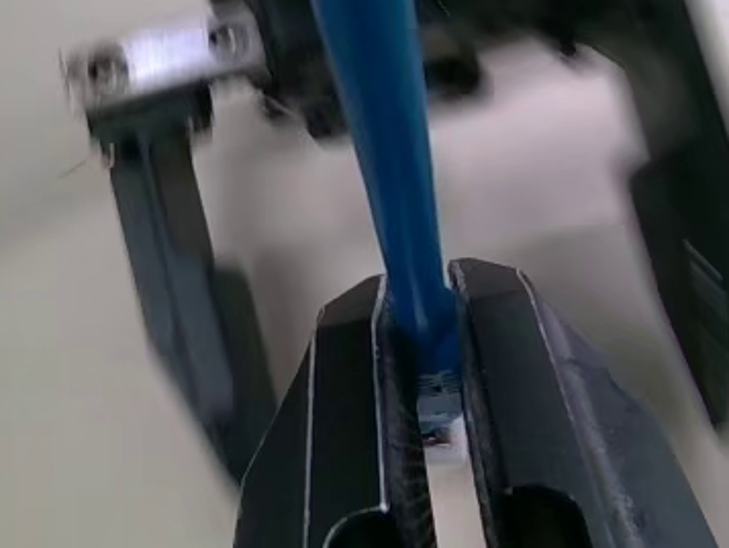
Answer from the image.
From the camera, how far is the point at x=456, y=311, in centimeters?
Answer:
About 8.4 centimeters.
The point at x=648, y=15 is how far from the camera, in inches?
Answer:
It's about 5.4 inches away.
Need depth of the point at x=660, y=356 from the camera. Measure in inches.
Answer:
I'd estimate 6.0 inches.
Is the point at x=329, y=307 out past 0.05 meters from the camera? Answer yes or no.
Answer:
Yes.
